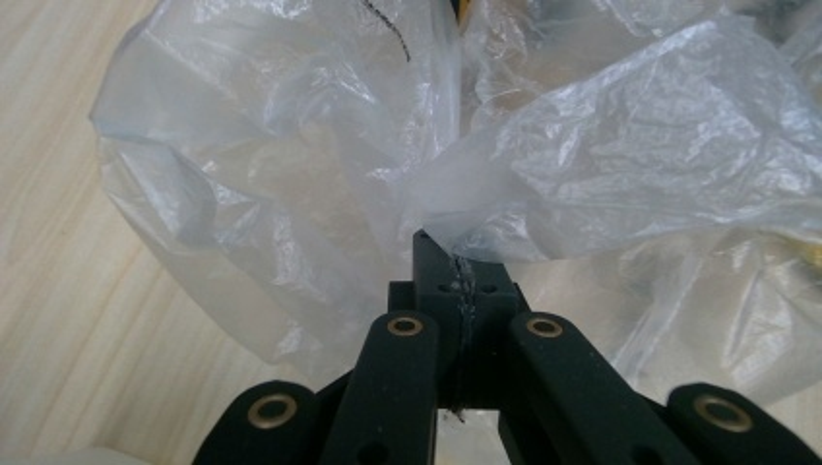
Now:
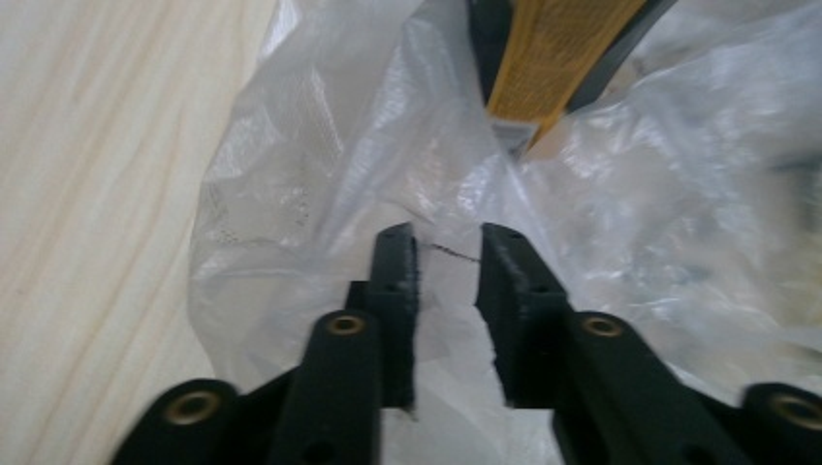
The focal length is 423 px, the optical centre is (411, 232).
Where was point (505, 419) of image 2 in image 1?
hidden
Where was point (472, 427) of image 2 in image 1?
hidden
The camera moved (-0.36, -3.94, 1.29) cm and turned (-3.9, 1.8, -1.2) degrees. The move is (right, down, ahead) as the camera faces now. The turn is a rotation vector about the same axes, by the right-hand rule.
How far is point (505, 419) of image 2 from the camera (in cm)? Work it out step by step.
In image 1: hidden, so can't triangulate
Depth by eye ≈ 14.0 cm
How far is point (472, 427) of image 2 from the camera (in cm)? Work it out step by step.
In image 1: hidden, so can't triangulate
Depth by eye ≈ 14.2 cm
